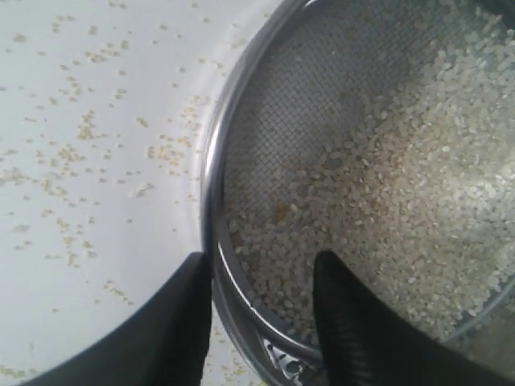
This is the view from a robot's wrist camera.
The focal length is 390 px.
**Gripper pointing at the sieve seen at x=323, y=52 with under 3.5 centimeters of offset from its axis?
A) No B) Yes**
A) No

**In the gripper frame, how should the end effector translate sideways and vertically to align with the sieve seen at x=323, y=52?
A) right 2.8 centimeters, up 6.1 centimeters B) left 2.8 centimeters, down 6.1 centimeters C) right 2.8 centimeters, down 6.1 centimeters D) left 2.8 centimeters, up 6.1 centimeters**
A) right 2.8 centimeters, up 6.1 centimeters

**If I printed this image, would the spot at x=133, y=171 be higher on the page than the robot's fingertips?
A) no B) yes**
B) yes

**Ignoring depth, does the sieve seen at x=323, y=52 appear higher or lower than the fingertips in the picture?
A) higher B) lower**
A) higher

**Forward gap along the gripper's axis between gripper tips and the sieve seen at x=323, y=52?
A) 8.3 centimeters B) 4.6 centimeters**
A) 8.3 centimeters

